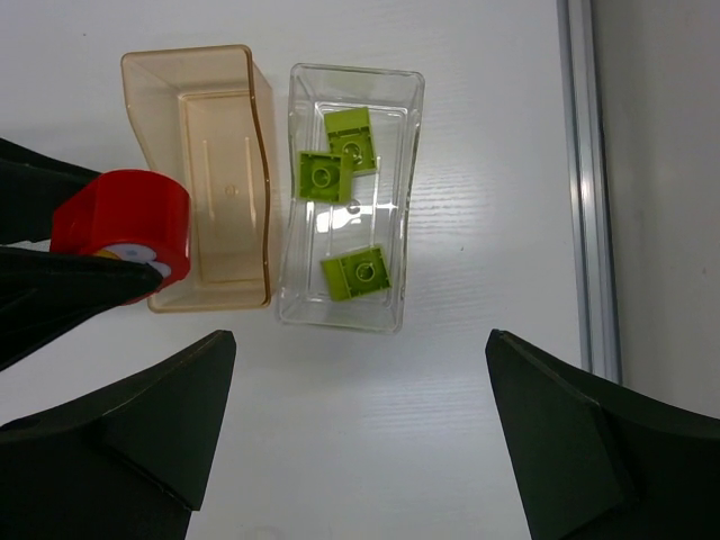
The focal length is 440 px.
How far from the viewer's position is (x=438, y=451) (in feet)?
1.163

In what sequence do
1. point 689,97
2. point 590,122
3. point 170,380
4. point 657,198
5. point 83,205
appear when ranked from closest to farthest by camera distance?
point 170,380 < point 83,205 < point 689,97 < point 657,198 < point 590,122

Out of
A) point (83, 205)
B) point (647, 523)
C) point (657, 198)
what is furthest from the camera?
point (657, 198)

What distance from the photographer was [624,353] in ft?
1.204

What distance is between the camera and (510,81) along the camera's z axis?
0.319m

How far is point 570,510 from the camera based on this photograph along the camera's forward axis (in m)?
0.090

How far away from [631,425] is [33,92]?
425mm

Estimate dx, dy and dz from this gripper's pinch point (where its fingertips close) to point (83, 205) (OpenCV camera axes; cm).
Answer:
(-10.3, -4.8, 1.4)

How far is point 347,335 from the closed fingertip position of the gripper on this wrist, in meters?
0.199

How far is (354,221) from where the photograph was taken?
0.334 metres

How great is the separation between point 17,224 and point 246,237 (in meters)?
0.166

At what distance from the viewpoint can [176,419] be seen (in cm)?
10.2

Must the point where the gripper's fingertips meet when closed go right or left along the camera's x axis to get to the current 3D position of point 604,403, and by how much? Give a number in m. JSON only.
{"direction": "right", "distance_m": 0.047}

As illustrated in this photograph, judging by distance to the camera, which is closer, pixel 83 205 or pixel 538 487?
pixel 538 487

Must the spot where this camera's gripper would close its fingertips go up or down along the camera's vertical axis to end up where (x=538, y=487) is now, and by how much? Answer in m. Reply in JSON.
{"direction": "down", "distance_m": 0.030}

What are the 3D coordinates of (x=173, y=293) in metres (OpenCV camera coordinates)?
(-0.142, 0.013, 0.321)

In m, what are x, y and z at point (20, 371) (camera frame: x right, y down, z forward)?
(-0.283, 0.078, 0.356)

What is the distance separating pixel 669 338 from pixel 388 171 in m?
0.230

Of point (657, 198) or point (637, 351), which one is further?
point (637, 351)

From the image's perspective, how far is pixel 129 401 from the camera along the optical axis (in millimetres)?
85

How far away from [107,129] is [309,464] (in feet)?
0.999

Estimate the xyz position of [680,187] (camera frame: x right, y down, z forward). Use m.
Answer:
(0.195, -0.055, 0.274)

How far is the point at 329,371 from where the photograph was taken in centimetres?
34.9

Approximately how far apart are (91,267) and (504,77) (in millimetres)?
293

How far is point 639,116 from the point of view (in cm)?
30.4

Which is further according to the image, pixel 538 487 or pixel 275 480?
pixel 275 480

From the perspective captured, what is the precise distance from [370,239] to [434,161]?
74 mm
